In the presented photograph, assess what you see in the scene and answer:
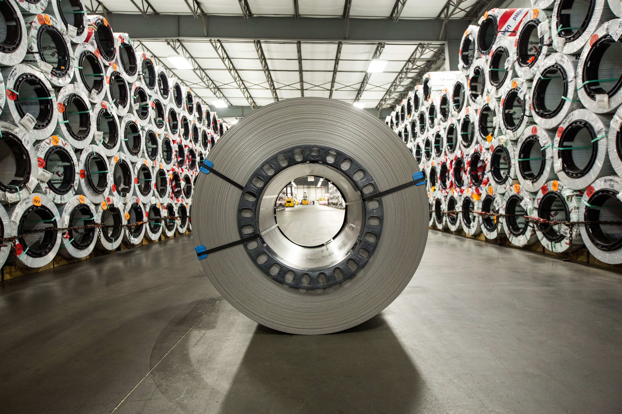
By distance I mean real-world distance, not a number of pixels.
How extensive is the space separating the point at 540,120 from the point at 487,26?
266cm

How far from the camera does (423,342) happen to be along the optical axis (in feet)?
5.96

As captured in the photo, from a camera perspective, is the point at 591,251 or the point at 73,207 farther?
the point at 73,207

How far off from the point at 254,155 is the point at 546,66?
4.43 metres

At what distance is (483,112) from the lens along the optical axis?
5988 mm

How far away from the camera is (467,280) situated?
10.5 feet

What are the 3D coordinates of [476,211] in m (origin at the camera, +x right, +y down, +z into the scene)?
(3.15, 0.09, 6.17)

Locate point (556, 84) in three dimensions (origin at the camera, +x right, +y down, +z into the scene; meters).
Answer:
(3.39, -1.69, 4.48)

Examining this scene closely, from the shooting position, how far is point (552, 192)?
167 inches

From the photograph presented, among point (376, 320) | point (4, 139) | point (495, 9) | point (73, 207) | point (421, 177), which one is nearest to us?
point (421, 177)

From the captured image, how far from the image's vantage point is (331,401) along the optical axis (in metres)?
1.28

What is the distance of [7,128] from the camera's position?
3.46 meters

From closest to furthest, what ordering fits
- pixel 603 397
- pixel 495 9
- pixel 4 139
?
pixel 603 397, pixel 4 139, pixel 495 9

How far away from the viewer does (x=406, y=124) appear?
35.7 ft

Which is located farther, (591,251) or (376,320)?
(591,251)

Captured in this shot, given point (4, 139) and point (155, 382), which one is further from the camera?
point (4, 139)

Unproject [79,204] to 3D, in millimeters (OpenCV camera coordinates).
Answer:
(-3297, -38, 4609)

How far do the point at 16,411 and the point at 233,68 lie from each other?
45.2 feet

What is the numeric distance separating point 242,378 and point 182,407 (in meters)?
0.28

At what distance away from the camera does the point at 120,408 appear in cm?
127

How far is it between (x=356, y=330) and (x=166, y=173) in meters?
6.88

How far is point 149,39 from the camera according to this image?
9406 millimetres

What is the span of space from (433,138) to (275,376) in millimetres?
8363
